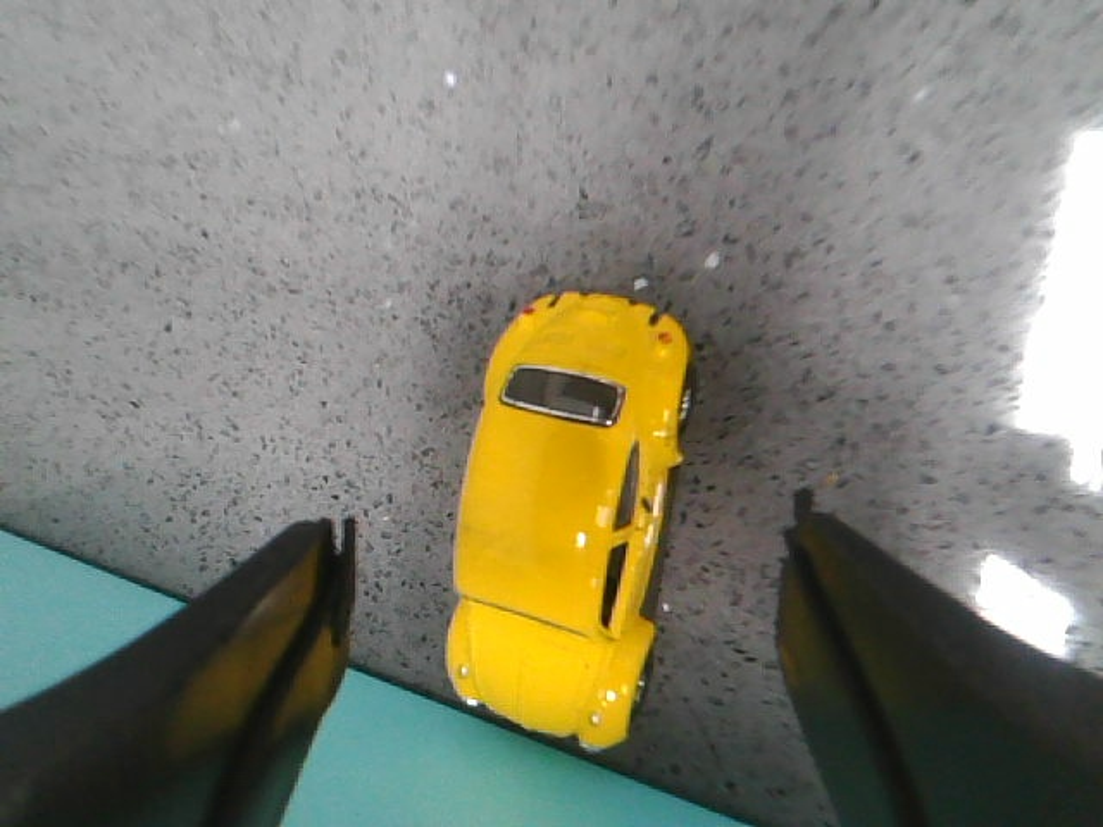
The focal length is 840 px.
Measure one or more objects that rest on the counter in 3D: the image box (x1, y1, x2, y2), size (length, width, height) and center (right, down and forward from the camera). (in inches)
1. yellow toy car: [446, 293, 695, 749], [3.6, 1.7, 1.8], [0.2, 0.8, 7.5] in

